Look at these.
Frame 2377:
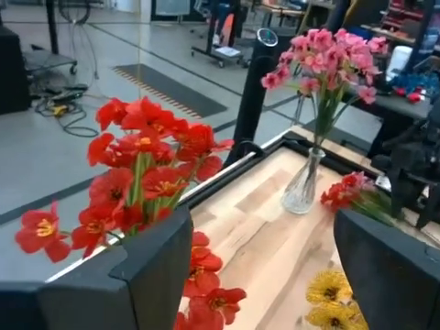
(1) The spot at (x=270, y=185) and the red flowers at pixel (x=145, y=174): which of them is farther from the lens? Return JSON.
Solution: {"estimate": "spot at (x=270, y=185)"}
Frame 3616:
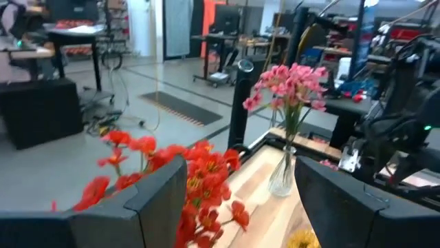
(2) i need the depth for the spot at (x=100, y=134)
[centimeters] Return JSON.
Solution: {"estimate_cm": 250.5}
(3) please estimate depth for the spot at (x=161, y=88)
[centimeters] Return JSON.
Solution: {"estimate_cm": 417.2}
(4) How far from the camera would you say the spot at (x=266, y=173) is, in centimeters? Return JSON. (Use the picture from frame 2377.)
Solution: {"estimate_cm": 76.4}
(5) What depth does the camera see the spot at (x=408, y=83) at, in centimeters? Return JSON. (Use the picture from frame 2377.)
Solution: {"estimate_cm": 107.1}
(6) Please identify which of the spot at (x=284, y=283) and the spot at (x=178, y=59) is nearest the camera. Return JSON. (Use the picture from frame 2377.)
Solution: {"estimate": "spot at (x=284, y=283)"}
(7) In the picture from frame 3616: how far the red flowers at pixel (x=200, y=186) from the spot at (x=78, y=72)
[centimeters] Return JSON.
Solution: {"estimate_cm": 485.1}
